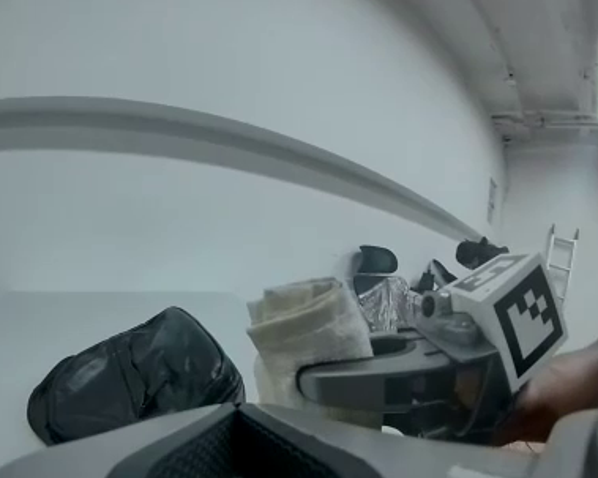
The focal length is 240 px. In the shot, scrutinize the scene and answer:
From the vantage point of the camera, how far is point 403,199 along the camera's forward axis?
1852 mm

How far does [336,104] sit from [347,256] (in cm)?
86.8

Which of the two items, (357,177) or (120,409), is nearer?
(120,409)

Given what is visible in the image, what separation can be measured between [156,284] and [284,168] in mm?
837

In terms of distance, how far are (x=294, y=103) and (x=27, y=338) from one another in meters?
1.298

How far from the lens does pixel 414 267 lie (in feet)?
6.847

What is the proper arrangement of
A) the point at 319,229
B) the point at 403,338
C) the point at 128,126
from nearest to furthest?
the point at 403,338, the point at 128,126, the point at 319,229

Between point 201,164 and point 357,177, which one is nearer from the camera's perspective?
point 201,164

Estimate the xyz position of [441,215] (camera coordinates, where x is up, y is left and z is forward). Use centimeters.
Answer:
(25.0, -130.0, 218.0)

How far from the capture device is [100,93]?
23.53 inches

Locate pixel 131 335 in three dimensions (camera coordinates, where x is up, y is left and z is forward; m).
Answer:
(-0.170, 0.306, 0.344)

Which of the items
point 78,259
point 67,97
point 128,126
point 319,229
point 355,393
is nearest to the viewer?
point 355,393

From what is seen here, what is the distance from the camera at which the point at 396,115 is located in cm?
153.4

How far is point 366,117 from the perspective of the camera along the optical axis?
4.463 ft

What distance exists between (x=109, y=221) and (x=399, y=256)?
1.934 meters

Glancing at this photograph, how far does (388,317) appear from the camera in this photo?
1.361m

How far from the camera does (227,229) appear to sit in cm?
107.9

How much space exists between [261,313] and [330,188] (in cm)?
130.6

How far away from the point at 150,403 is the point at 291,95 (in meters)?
1.213

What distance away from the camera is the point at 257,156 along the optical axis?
3.744 ft

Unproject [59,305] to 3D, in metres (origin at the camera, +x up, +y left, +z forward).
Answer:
(-0.186, 0.796, 0.527)

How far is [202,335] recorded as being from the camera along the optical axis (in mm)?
320

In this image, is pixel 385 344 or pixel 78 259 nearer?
pixel 385 344
